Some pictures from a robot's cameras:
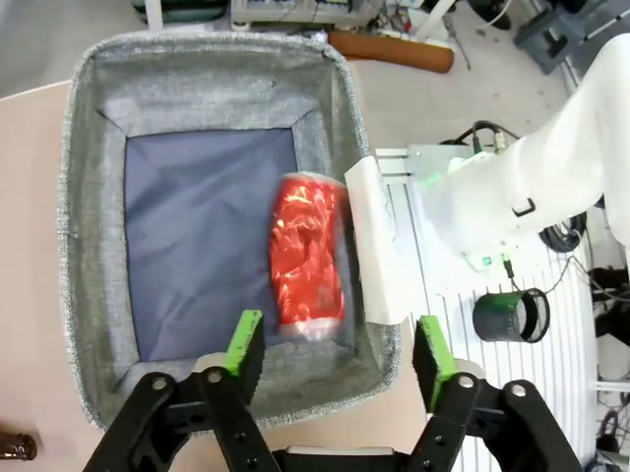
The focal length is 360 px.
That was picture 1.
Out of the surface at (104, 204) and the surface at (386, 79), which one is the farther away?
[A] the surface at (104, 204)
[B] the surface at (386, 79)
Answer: B
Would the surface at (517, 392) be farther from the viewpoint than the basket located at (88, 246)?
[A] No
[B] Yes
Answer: A
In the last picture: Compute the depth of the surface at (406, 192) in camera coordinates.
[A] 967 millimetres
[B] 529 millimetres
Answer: B
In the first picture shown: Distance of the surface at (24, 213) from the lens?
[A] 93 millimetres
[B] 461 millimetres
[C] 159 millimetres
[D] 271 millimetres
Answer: D
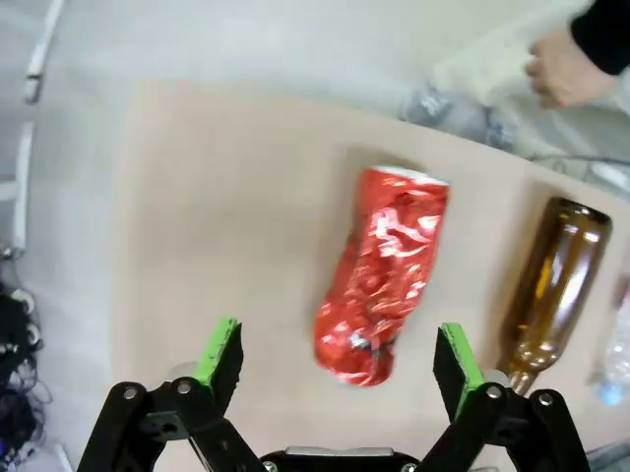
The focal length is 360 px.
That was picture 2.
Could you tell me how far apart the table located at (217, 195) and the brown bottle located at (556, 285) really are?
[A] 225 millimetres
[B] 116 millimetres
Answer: A
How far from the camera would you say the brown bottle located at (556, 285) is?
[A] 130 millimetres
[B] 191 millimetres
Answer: B
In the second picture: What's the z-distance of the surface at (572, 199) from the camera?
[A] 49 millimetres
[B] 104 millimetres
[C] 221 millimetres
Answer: C
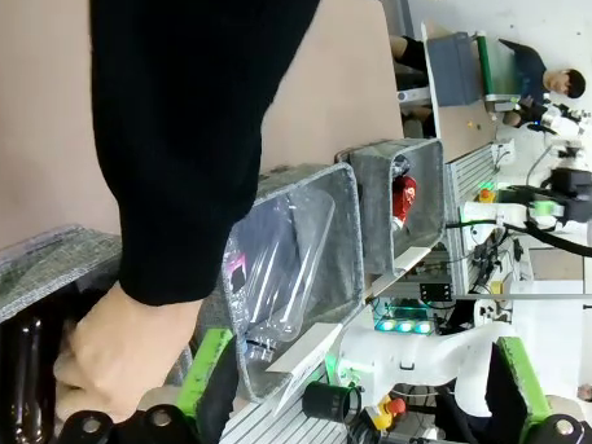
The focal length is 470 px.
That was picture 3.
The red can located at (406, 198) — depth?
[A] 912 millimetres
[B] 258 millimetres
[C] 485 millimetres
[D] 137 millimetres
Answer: A
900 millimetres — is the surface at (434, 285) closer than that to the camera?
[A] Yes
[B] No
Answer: B
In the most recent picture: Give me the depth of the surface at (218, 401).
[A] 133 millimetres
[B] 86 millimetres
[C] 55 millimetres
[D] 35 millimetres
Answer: A
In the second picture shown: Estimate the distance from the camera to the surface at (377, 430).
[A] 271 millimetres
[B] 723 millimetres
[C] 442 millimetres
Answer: A
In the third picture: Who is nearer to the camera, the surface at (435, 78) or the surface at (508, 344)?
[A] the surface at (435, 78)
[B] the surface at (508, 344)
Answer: B
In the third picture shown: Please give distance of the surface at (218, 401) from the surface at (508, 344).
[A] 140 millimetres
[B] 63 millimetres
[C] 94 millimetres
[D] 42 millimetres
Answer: C
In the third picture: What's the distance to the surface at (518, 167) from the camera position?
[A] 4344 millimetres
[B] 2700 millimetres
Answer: B
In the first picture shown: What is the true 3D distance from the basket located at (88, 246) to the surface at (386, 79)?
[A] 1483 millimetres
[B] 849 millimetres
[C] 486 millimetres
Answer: A
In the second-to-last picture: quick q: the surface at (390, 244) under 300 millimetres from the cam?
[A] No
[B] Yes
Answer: B
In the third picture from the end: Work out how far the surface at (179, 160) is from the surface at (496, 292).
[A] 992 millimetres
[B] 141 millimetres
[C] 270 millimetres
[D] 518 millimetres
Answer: D
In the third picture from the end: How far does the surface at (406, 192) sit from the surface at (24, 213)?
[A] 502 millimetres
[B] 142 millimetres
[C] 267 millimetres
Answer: A
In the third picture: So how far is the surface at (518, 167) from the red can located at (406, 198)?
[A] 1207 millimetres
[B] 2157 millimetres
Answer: B
